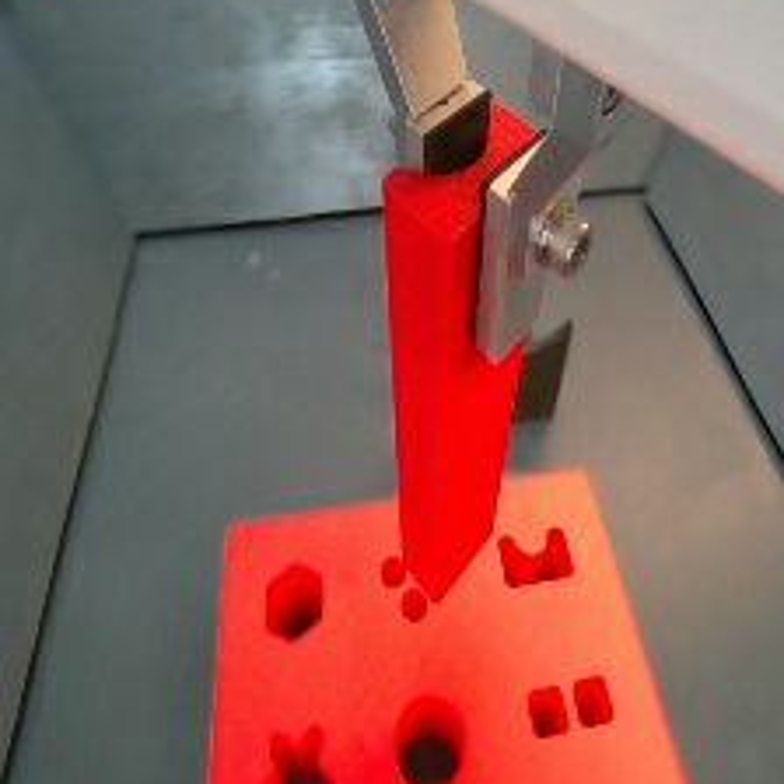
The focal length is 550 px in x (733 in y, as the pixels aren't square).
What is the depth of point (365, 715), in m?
0.277
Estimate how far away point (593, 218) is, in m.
0.584
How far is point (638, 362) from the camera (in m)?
0.479
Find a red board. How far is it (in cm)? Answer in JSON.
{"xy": [533, 670], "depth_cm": 29.1}
